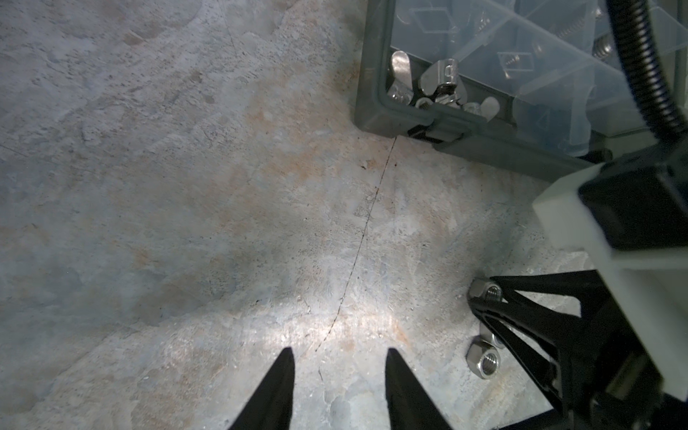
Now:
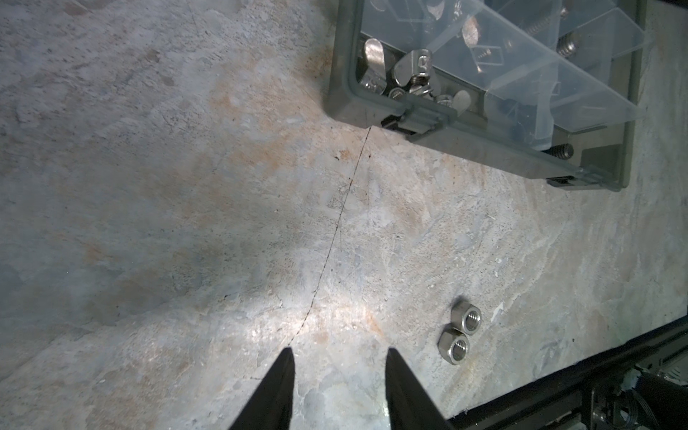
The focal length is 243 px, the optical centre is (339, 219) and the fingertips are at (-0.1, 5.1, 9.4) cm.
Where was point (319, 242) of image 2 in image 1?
[346, 250]
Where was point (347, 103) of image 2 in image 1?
[375, 114]
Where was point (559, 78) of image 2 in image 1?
[596, 81]
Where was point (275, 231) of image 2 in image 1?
[304, 238]
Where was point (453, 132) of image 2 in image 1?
[481, 140]
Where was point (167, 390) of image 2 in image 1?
[203, 390]
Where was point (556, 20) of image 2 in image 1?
[591, 22]
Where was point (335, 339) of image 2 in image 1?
[361, 347]
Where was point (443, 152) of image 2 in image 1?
[470, 159]
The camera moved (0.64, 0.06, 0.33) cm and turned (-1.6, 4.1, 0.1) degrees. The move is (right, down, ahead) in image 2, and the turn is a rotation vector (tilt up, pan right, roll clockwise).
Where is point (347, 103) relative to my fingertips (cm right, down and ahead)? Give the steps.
Same point in image 1: (375, 114)
Lens distortion: small
With the camera's turn undone = (375, 114) rotated by (1.6, -4.1, -0.1) degrees = (358, 107)
Shift in x = 358 − 347 = 11 px
Pixels from centre = 358 − 339 = 19 px
Depth = (focal length × move right − pixels from centre × move ahead) / shift = (243 × 0.64 − 19 × 0.33) / 11 = (155.52 − 6.27) / 11 = 149.25 / 11 = 13.6 cm
Right of the camera ≈ 0.5 cm
Down from the camera ≈ -6.1 cm
From the fingertips = (right, down, depth) − fingertips = (0.5, -6.1, 13.6) − (-0.1, 5.1, 9.4) = (0.6, -11.2, 4.2) cm
Between the fingers? no
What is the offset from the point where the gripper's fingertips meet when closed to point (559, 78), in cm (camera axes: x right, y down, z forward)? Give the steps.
Same point in image 1: (596, 81)
Lens distortion: small
With the camera's turn undone = (596, 81) rotated by (1.6, -4.1, -0.1) degrees = (565, 81)
Shift in x = 565 − 559 = 6 px, too small to triangulate
Depth by eye ≈ 18.9 cm
Right of the camera ≈ 17.2 cm
Down from the camera ≈ -10.3 cm
From the fingertips = (right, down, depth) − fingertips = (17.2, -10.3, 18.9) − (-0.1, 5.1, 9.4) = (17.3, -15.4, 9.5) cm
Between the fingers? no
